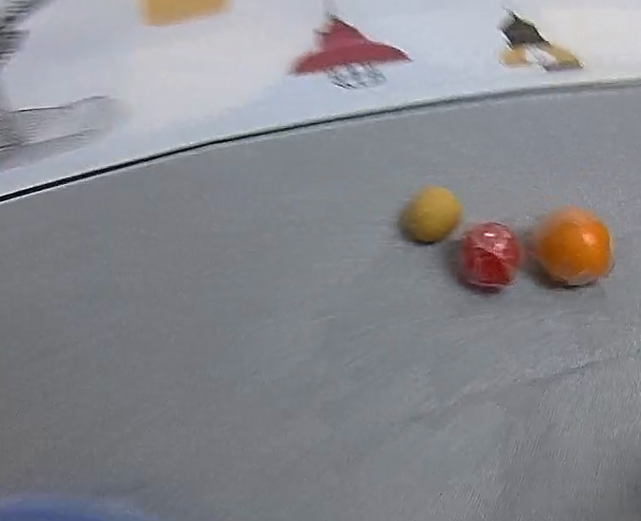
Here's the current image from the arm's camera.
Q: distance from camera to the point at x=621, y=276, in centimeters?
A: about 34.0 cm
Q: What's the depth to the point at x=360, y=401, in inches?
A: about 11.6 in
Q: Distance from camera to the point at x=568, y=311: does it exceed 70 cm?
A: no
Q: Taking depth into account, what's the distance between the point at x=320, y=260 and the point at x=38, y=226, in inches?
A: about 6.3 in
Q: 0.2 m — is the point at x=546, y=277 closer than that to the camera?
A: no
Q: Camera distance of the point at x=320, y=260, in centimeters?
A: about 35.0 cm
